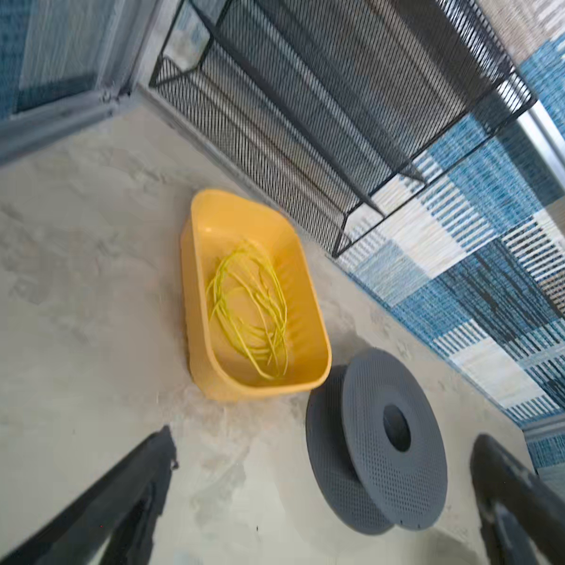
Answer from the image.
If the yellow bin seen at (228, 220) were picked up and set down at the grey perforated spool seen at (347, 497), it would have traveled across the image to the right.
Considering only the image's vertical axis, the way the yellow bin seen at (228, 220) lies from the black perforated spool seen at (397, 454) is up.
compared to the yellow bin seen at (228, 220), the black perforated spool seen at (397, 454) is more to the right in this shot.
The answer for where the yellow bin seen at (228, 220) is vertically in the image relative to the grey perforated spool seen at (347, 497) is up.
